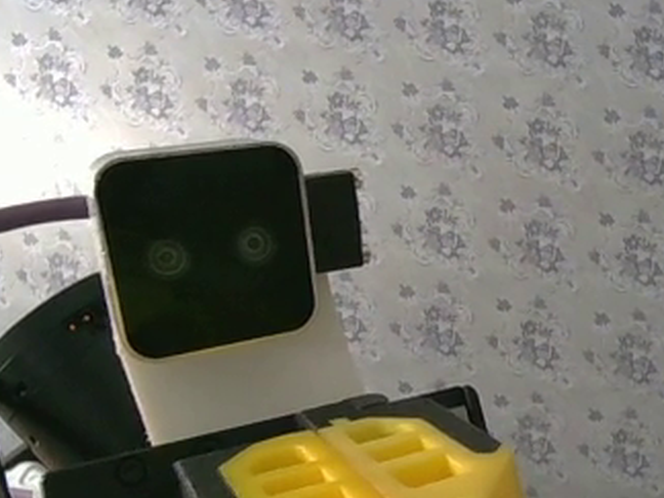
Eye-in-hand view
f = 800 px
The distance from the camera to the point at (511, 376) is 70 centimetres.
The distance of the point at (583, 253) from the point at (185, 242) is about 56 centimetres.
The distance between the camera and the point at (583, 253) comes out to 68 centimetres.
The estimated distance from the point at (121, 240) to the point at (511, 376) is 57 centimetres.
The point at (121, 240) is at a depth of 17 centimetres.
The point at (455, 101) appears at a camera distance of 70 centimetres.
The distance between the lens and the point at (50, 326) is 25 centimetres.
